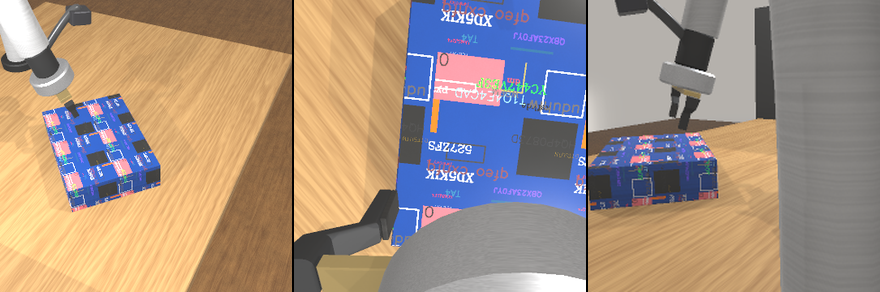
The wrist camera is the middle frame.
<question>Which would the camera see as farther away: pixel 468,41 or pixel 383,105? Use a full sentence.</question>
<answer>Ranking pixel 468,41 and pixel 383,105 by depth, the farther comes out as pixel 383,105.</answer>
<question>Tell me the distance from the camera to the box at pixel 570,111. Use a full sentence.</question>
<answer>In camera coordinates, the box at pixel 570,111 has a depth of 183mm.</answer>
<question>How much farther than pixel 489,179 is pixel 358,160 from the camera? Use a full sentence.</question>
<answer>Pixel 358,160 is more remote from the camera than pixel 489,179 by 59mm.</answer>
